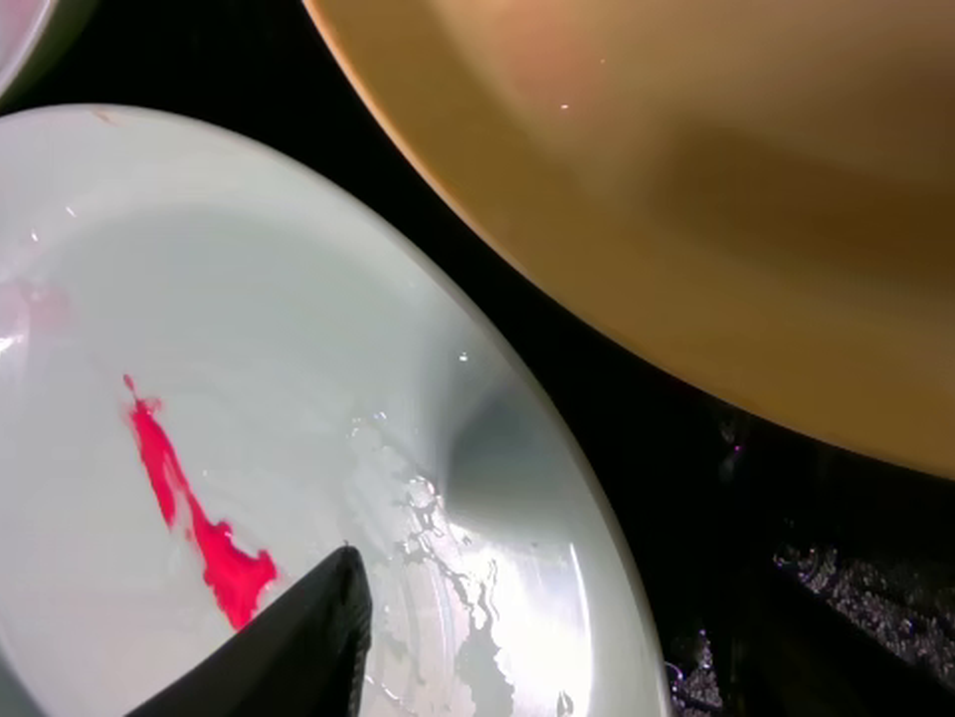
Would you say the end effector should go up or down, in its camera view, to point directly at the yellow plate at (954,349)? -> Up.
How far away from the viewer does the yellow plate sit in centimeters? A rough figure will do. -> 7 centimeters.
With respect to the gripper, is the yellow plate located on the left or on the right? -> Right.
